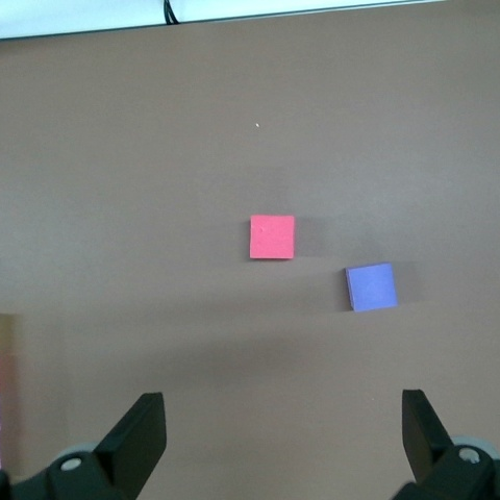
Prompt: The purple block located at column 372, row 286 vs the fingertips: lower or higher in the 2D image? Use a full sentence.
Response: The purple block located at column 372, row 286 is higher in the 2D image.

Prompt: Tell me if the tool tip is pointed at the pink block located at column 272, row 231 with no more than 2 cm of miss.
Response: No.

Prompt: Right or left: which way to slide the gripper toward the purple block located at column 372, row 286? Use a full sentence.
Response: The lateral correction needed for the purple block located at column 372, row 286 is to the right.

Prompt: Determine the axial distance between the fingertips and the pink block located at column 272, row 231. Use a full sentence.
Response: In the pointing direction, the distance still to close between the jaws and the pink block located at column 272, row 231 is 39.8 cm.

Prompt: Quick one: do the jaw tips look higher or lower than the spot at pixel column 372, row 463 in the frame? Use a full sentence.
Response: The jaw tips are higher in the frame.

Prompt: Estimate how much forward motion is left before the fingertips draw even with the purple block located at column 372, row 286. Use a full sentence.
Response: Measured along the approach axis, the fingertips are short of the purple block located at column 372, row 286 by 38.7 cm.

